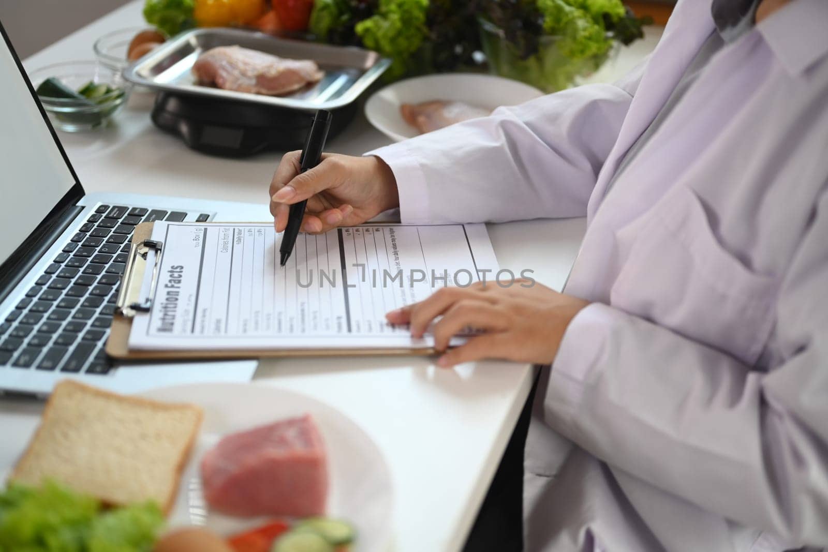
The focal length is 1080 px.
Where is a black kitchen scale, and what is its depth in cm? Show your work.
Position in the image: (239, 123)
Edges: (153, 120), (343, 128)
Size in the image = √((343 - 153)² + (128 - 120)²) = 190 px
Physical size ≈ 19.4 cm
Distance = focal length · physical size / size in the image = 1080 · 19.4 / 190 = 110.3 cm
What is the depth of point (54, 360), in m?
0.78
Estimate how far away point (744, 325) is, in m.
0.79
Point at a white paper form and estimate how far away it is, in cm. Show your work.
Position in the image: (301, 291)
Edges: (136, 318), (497, 265)
Size in the image = √((497 - 136)² + (318 - 265)²) = 365 px
Physical size ≈ 28.8 cm
Distance = focal length · physical size / size in the image = 1080 · 28.8 / 365 = 85.2 cm
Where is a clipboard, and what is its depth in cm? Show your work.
Position in the image: (145, 304)
Edges: (118, 297), (435, 352)
Size in the image = √((435 - 118)² + (352 - 297)²) = 322 px
Physical size ≈ 24.1 cm
Distance = focal length · physical size / size in the image = 1080 · 24.1 / 322 = 80.8 cm
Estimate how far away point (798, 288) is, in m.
0.74
